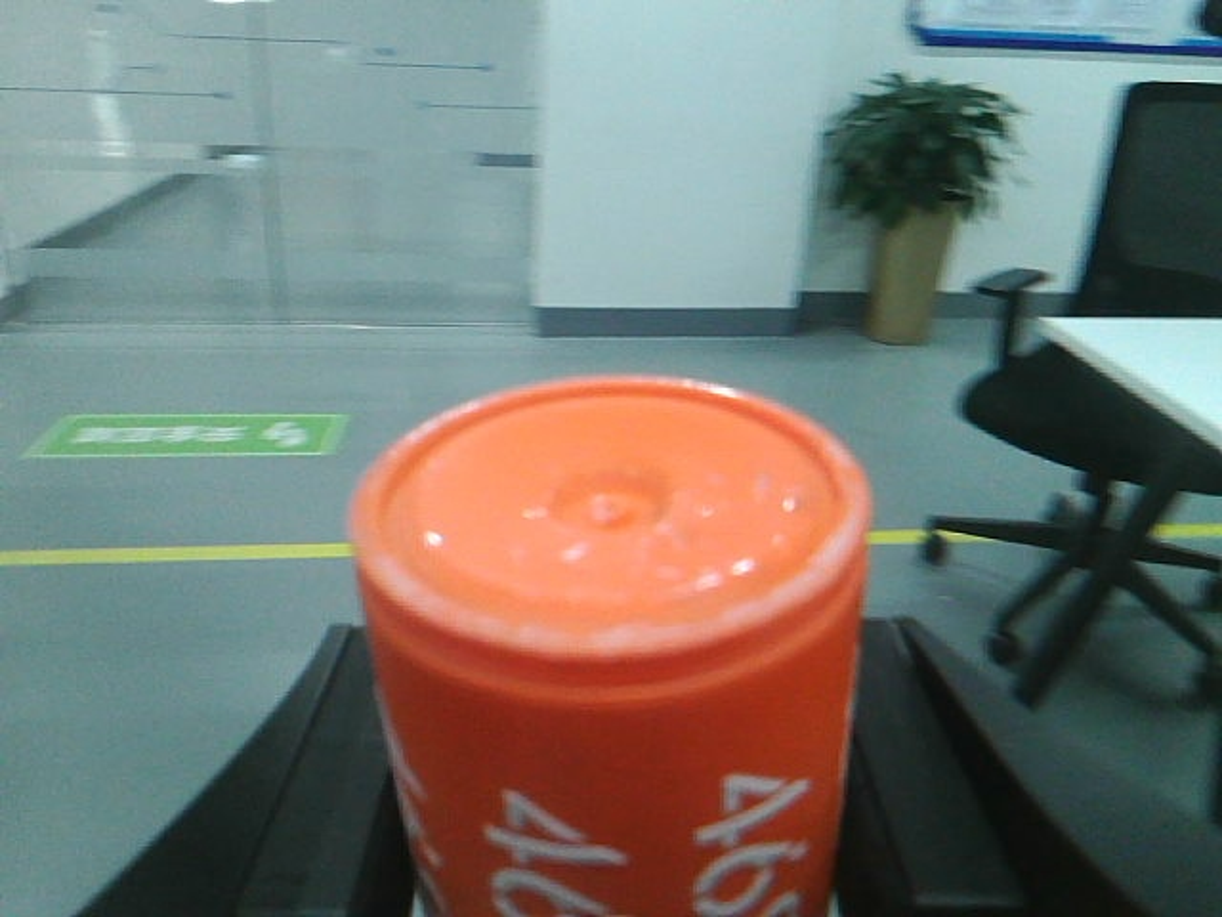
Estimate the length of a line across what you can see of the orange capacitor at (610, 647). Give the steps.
Real span ≈ 3.9 cm
Edge pixels: (371, 647), (858, 647)
Span in the image = 858 − 371 = 487 px
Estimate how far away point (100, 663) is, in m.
1.656
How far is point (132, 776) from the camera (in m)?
1.425
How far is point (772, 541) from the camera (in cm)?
7.6
